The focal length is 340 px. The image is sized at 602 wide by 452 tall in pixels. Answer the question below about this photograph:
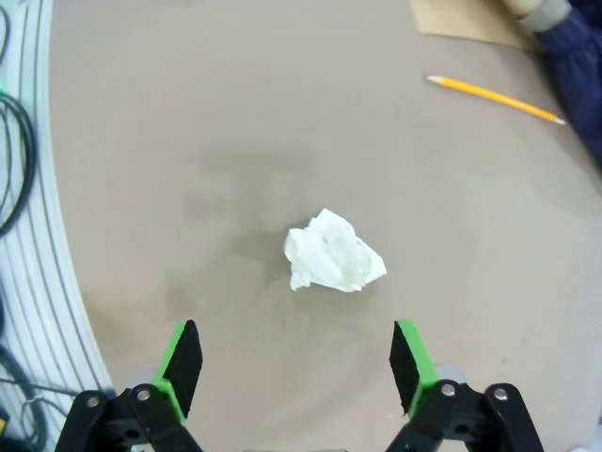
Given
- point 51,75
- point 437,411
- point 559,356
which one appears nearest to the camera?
point 437,411

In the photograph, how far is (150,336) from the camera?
0.243m

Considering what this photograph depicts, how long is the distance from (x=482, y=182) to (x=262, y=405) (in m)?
0.268

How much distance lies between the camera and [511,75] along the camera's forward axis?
0.269m

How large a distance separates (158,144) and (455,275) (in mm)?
263

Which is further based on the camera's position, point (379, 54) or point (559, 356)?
point (559, 356)

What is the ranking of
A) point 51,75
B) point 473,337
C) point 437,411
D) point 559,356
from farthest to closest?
point 559,356 > point 473,337 > point 51,75 > point 437,411

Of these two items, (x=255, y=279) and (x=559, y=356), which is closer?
(x=255, y=279)

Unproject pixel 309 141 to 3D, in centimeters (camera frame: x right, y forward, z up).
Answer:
(0.6, 24.9, 6.9)

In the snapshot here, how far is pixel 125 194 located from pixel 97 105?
7.9 centimetres

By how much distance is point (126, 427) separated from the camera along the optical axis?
8.1cm

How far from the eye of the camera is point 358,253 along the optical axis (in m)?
0.235

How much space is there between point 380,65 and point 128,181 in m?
0.220

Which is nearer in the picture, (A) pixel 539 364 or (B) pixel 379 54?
(B) pixel 379 54

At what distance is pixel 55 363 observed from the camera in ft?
1.206

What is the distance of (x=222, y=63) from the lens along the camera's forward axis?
236 mm

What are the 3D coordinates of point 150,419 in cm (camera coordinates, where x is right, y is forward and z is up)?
(-4.1, 7.7, -5.1)

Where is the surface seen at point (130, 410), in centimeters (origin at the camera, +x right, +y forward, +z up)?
(-5.1, 8.3, -5.2)

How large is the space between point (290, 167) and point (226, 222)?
0.204ft

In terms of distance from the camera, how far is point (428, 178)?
26.3 centimetres

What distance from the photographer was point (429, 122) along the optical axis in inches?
10.24

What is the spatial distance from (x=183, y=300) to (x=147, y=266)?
0.126ft

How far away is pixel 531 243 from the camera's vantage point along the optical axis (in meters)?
0.282
